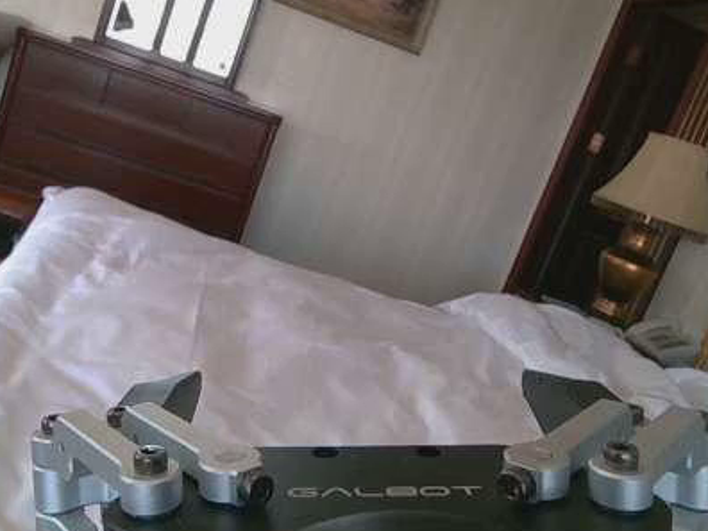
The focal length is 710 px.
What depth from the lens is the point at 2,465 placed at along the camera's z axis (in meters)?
0.647

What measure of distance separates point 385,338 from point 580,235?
2.742m

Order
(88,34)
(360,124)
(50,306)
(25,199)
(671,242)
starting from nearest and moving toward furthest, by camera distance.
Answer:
(50,306) → (25,199) → (671,242) → (88,34) → (360,124)

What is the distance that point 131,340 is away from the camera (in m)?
0.986

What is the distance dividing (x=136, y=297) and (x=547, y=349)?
3.178 ft

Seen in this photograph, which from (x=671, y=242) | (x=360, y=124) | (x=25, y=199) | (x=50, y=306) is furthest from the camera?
(x=360, y=124)

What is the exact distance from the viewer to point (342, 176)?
3718 millimetres

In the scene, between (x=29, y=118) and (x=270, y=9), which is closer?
(x=29, y=118)

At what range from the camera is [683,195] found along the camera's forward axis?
8.252 ft

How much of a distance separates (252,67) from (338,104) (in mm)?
478

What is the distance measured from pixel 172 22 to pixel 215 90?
48.2cm

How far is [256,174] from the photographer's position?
10.394 ft

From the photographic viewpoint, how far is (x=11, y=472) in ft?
2.106

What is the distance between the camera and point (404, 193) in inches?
149.92

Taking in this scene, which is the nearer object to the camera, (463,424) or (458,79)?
(463,424)

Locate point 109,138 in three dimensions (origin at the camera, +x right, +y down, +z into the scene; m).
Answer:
(-1.060, -0.553, 2.996)

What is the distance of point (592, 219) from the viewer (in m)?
3.879

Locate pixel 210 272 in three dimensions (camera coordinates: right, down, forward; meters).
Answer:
(-0.286, 0.013, 1.396)

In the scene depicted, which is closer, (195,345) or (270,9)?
(195,345)

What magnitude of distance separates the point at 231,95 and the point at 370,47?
814 mm

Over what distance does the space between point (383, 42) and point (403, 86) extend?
0.251 meters

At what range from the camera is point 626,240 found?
271.8 cm

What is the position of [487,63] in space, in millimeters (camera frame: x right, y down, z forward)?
(703, -1069, 3692)
